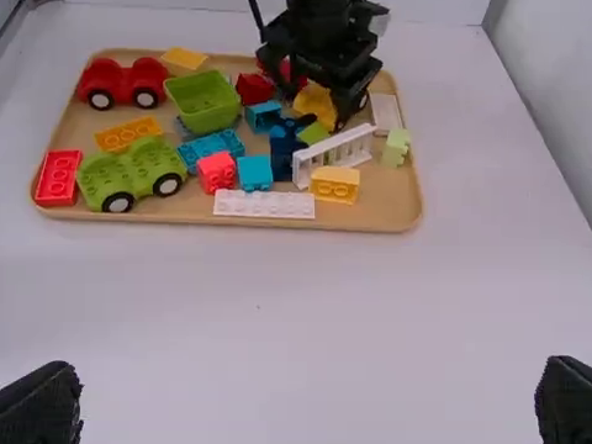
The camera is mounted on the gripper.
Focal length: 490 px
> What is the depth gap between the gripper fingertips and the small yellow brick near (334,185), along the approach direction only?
36.7 centimetres
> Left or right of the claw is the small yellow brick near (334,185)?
right
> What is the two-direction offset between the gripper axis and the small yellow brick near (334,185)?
right by 2.3 centimetres; down by 11.4 centimetres
